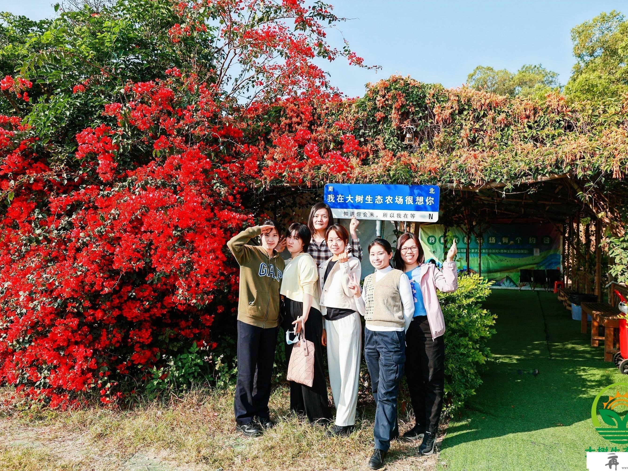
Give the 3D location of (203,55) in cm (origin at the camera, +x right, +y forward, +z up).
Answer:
(-148, 617, 242)

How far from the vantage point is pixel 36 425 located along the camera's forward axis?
405 cm

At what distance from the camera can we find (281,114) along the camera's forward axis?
6202 mm

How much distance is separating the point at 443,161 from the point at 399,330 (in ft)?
7.48

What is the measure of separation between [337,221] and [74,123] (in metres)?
3.37

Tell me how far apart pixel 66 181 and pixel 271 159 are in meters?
2.26

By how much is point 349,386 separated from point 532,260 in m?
11.7

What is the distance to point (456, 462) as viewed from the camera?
318 cm

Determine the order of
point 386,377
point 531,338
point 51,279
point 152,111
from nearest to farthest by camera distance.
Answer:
point 386,377
point 51,279
point 152,111
point 531,338

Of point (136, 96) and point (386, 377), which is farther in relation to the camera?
point (136, 96)

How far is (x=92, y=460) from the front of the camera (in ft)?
11.2

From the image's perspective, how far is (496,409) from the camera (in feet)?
13.4

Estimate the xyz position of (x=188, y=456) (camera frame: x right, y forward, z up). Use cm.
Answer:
(-93, 339, -163)

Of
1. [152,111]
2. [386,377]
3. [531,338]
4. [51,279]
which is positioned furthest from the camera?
[531,338]

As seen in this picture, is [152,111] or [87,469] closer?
[87,469]

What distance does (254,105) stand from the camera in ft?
20.2

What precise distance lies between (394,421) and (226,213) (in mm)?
2453

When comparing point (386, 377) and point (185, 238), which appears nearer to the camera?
point (386, 377)

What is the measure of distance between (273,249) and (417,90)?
3.40m

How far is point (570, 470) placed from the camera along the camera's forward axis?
3036mm

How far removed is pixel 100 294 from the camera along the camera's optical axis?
4340 mm

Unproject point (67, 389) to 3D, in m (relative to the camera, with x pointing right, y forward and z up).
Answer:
(-2.25, 4.23, -1.41)

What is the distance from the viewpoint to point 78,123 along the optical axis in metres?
5.40
